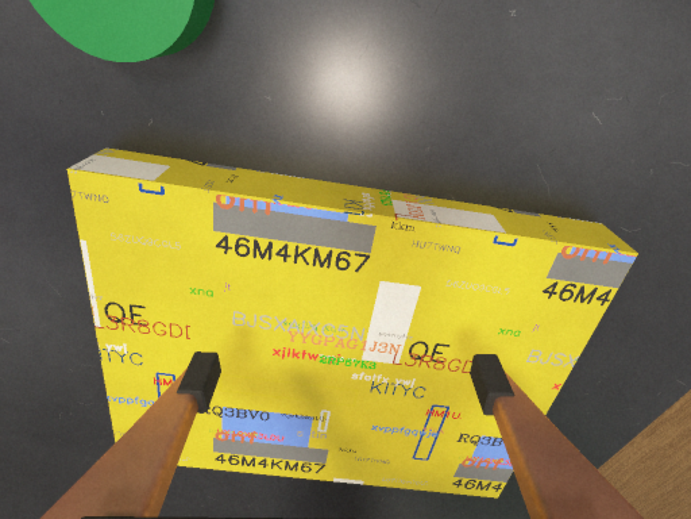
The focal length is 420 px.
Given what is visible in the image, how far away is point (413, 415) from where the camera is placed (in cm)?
19.5

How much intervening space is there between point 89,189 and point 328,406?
0.424 ft

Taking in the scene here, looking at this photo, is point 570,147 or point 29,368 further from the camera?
point 29,368

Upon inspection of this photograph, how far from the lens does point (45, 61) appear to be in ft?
0.481

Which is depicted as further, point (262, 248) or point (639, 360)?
point (639, 360)

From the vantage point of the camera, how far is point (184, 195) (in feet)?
0.465

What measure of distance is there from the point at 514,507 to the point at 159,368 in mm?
244

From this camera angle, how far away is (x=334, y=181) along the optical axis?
16.8cm

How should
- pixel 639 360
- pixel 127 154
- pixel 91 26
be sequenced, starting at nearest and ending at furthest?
pixel 91 26
pixel 127 154
pixel 639 360

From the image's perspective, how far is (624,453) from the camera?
5.421 feet

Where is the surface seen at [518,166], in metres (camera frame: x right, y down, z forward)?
(0.067, -0.036, 0.164)

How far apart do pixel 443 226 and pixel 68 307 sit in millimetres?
176

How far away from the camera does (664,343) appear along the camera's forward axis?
208 mm

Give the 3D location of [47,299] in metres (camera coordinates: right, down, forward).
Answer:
(-0.139, 0.019, 0.197)

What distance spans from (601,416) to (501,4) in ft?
0.709

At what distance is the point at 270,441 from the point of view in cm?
20.5

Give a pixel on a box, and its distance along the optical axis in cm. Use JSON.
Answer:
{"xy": [332, 315], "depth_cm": 16.6}

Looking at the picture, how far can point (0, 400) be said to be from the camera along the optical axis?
9.09 inches
